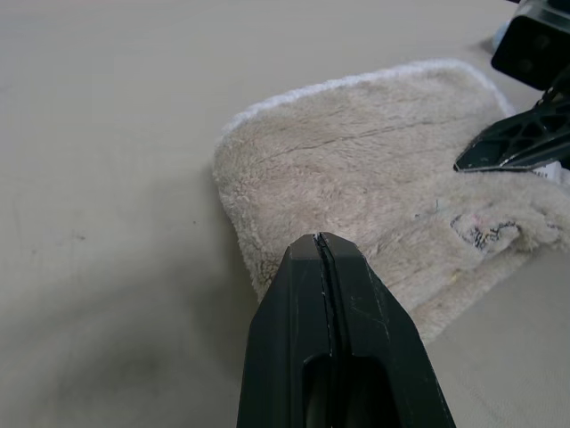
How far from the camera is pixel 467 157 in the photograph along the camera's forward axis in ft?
0.487

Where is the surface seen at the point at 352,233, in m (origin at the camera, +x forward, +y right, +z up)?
(0.116, 0.022, -0.006)

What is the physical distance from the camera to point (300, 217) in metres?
0.115

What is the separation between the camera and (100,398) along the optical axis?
0.118 meters

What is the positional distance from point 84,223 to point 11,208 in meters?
0.040

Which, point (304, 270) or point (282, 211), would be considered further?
point (282, 211)

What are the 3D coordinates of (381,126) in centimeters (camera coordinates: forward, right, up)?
(14.5, 4.0, 3.7)

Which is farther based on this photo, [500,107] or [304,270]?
[500,107]

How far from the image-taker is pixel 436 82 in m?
0.166

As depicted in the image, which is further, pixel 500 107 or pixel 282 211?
pixel 500 107

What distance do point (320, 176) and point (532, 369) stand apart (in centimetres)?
11.1

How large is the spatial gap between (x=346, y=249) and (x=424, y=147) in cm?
8.8

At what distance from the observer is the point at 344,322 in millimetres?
62

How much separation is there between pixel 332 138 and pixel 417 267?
5.7 centimetres

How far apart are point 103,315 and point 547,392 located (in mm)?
174

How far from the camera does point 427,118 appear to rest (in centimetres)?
15.5

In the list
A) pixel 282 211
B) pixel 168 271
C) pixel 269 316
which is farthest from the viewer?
pixel 168 271

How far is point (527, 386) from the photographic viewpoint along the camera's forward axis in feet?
0.428

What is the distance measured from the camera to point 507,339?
13.4 cm

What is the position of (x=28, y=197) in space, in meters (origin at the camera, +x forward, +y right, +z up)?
(0.180, -0.134, 0.009)

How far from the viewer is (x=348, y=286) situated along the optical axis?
2.68 inches

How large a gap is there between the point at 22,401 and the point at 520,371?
18.0 centimetres

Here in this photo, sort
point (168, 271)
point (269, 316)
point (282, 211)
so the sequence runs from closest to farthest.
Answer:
point (269, 316) → point (282, 211) → point (168, 271)
